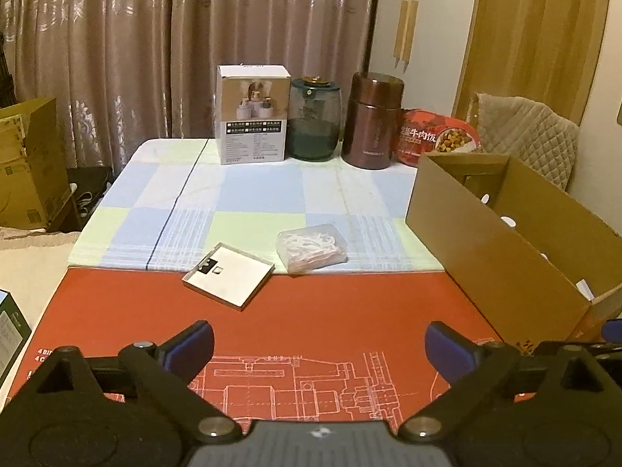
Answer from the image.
the brown canister at (375, 114) width estimate (centimetres):
11.8
